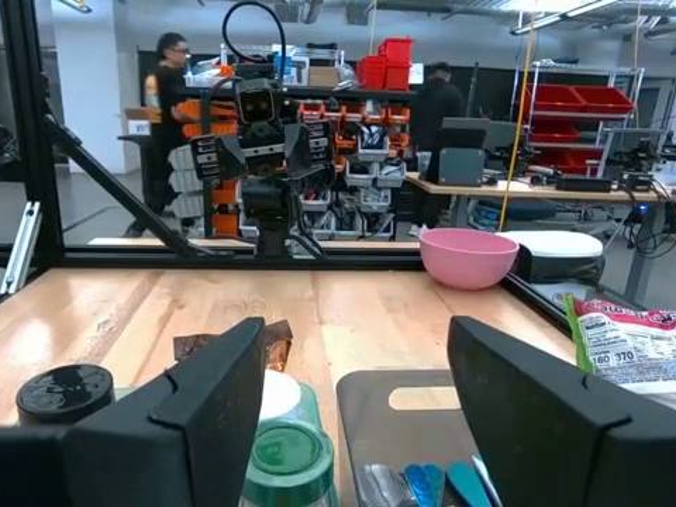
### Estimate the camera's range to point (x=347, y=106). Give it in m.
2.28 m

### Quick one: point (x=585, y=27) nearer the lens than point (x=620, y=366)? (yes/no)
no

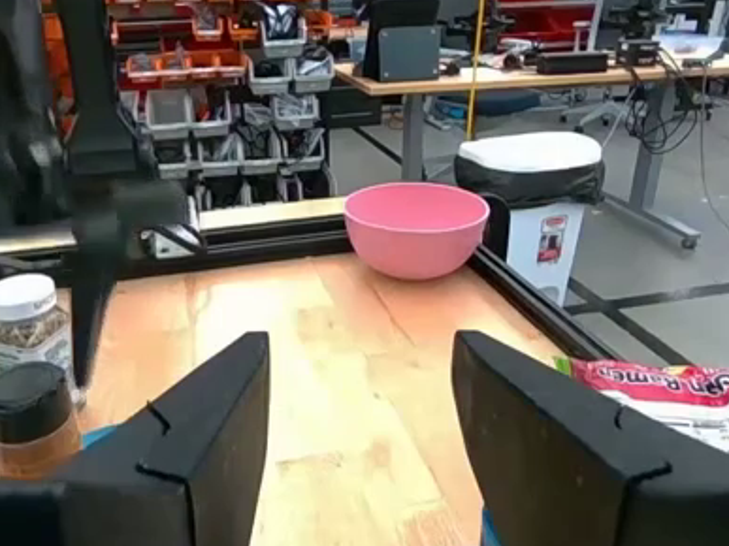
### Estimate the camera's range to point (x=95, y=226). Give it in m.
0.28 m

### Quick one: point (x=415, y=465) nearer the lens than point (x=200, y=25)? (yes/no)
yes

